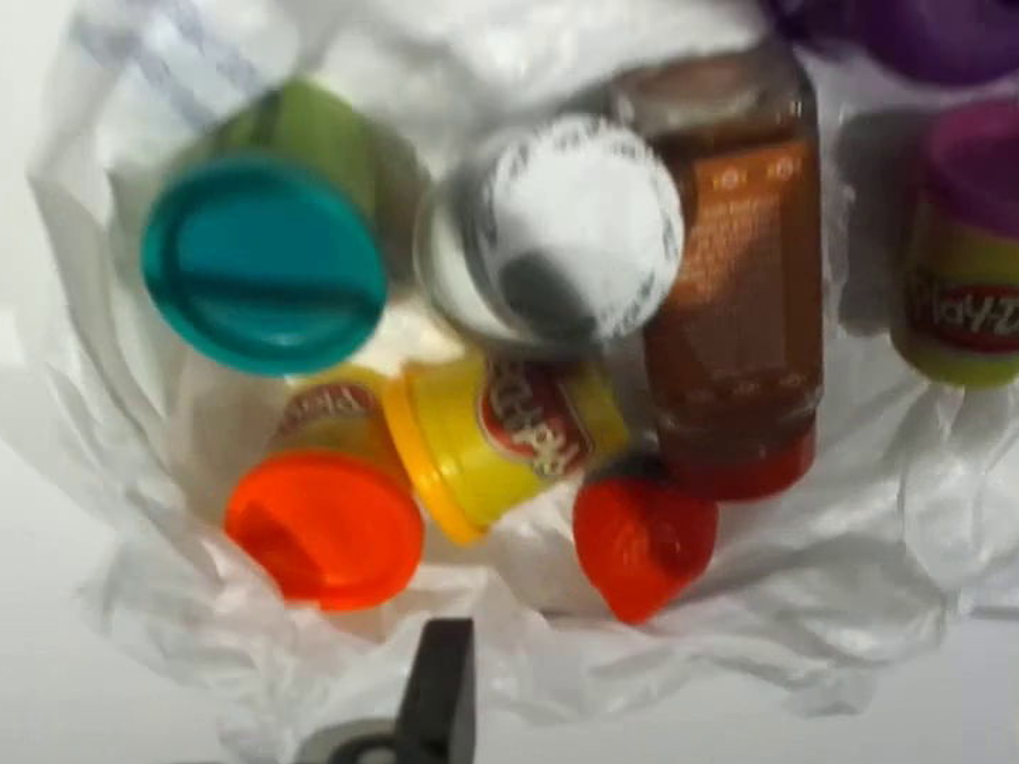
Horizontal move in the image needed to bring the teal-lidded tub at [264, 267] to the yellow tub at [508, 438]: right.
Horizontally in the image, the white-capped bottle at [575, 232] is, relative to the teal-lidded tub at [264, 267], to the right.
direction to move the white-capped bottle at [575, 232] to reach the brown bottle at [737, 298], left or right: right
The side of the image the white-capped bottle at [575, 232] must move toward to reach the orange-lidded tub at [328, 528] is the left.
